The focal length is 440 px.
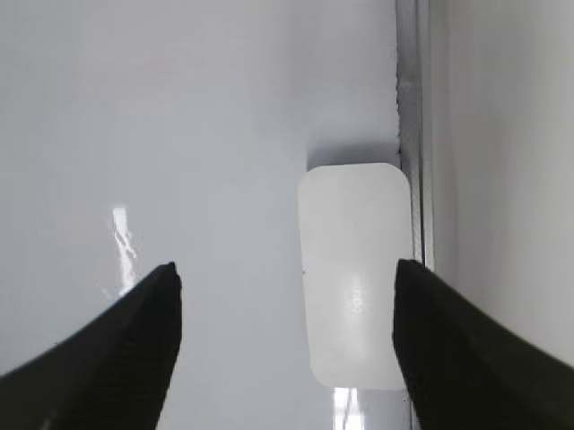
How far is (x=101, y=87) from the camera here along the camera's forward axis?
291 mm

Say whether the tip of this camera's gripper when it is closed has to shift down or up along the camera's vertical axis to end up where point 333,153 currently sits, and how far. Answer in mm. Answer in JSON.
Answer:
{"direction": "up", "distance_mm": 53}

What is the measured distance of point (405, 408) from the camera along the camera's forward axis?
28.8 cm

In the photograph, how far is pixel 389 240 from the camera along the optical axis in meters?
0.269

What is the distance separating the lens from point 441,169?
0.853 ft

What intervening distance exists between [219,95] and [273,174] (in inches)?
2.36

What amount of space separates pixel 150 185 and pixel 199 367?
133 millimetres

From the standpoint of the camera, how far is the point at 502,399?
0.207 ft

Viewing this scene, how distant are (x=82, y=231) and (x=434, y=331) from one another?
28.3cm

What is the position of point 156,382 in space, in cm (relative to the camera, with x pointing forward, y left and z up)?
(10.2, 3.0, -4.2)

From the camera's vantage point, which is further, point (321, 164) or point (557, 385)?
point (321, 164)

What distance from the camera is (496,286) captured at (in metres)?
0.266

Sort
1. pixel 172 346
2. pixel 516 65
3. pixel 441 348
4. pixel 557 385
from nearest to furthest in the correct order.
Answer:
pixel 557 385
pixel 441 348
pixel 172 346
pixel 516 65

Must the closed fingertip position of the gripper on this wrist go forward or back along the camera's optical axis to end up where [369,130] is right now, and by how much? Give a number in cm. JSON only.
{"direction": "forward", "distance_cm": 14.1}

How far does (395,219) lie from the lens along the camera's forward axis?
0.264 metres

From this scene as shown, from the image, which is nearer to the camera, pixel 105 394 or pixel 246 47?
pixel 105 394

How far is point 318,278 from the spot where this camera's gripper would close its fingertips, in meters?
0.165

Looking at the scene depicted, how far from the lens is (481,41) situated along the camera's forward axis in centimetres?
24.4

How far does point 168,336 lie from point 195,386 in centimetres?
23.3

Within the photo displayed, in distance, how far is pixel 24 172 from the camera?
0.313 m

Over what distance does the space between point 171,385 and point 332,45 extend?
10.14 inches

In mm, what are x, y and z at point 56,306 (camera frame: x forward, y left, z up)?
(327, 172, -80)

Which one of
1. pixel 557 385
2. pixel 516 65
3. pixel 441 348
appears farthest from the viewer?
pixel 516 65

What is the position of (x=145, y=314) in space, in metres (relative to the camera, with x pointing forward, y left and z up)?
(0.094, 0.031, -0.025)

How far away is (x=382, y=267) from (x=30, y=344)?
10.67 inches

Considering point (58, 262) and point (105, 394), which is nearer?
point (105, 394)

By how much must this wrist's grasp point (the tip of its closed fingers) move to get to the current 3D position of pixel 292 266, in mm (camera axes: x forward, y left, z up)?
(166, -4, -19)
